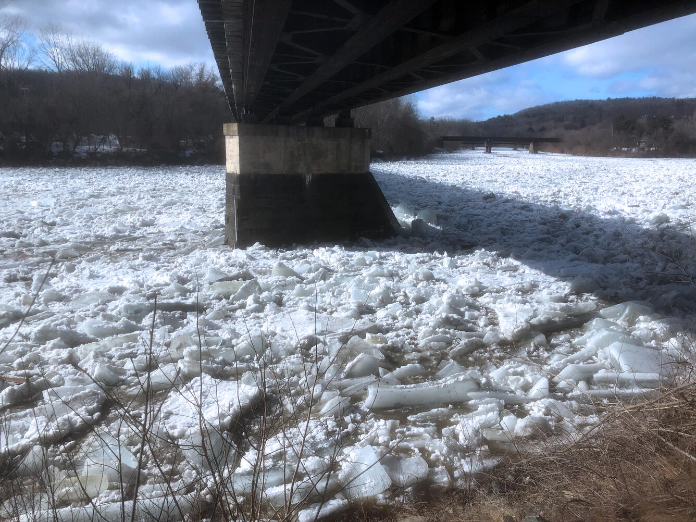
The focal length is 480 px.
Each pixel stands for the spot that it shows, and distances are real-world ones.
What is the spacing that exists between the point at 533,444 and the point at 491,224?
10466mm

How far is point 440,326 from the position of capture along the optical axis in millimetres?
6770

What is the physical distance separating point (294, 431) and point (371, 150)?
123 feet

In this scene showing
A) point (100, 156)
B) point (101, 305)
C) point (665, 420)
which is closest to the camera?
point (665, 420)

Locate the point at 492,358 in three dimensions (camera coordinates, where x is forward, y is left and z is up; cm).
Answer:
(593, -177, -120)

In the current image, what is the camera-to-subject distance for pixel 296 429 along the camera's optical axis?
440 centimetres

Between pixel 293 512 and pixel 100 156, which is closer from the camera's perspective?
pixel 293 512

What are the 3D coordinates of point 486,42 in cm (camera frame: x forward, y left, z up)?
(573, -165, 259)

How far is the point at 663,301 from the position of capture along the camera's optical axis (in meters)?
7.44

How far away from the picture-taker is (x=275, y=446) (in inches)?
164

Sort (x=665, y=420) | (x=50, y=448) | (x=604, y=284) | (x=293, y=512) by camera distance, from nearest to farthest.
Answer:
1. (x=293, y=512)
2. (x=665, y=420)
3. (x=50, y=448)
4. (x=604, y=284)

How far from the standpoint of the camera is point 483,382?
5.29m

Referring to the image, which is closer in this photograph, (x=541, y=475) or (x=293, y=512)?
(x=293, y=512)

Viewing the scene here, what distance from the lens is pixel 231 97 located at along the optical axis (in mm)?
14219

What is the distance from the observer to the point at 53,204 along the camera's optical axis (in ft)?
52.2

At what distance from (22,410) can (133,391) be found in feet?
3.17

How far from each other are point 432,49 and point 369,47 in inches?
33.1

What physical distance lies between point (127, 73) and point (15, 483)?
5759 centimetres

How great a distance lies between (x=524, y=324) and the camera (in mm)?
6625

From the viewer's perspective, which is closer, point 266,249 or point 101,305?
point 101,305

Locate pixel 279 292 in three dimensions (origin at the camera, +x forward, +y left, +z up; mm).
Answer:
(7977, 1133, -521)

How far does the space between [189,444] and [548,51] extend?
236 inches

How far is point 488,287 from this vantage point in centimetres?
845
